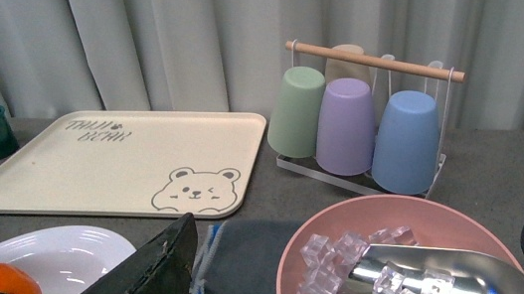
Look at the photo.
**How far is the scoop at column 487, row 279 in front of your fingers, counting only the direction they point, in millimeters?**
Still 134 millimeters.

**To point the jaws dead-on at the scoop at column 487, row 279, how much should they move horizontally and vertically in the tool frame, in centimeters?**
Move 12.3 centimeters right and 18.2 centimeters down.

